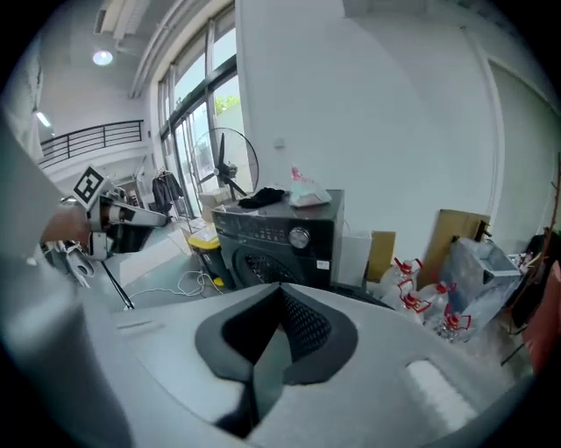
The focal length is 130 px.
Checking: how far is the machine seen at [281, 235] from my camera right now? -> 17.2 in
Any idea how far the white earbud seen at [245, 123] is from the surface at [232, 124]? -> no white earbud in this image
